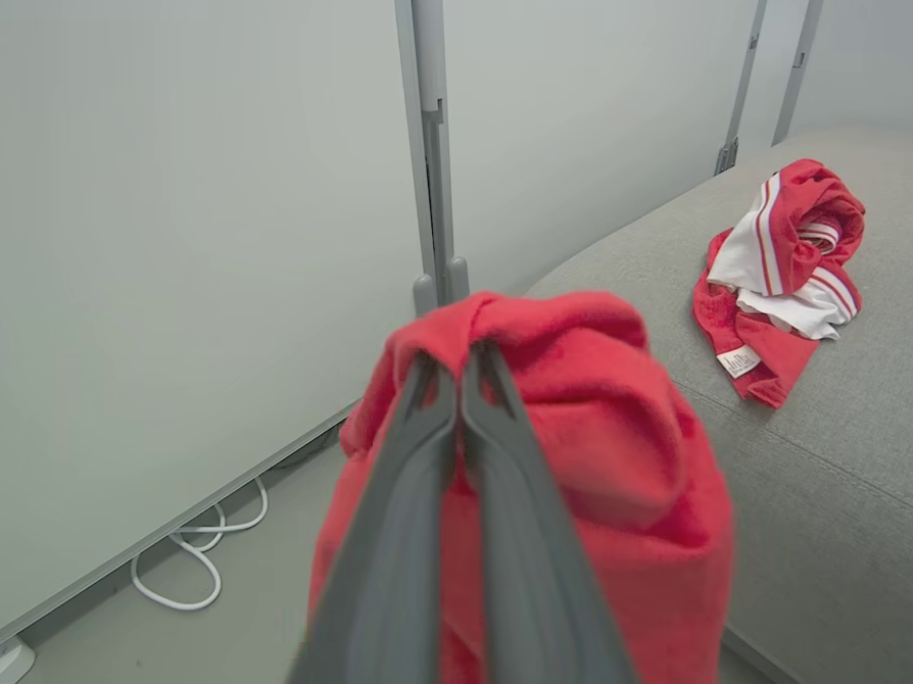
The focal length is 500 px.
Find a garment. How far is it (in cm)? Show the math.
Position in the image: (777, 294)
Edge pixels: (724, 232), (836, 325)
Apparent size = √((836 - 724)² + (325 - 232)²) = 146 px
Physical size ≈ 12.6 cm
Distance = focal length × physical size / apparent size = 500 × 12.6 / 146 = 43.2 cm
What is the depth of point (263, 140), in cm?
55.2
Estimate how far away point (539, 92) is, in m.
0.832
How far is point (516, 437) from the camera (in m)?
0.074
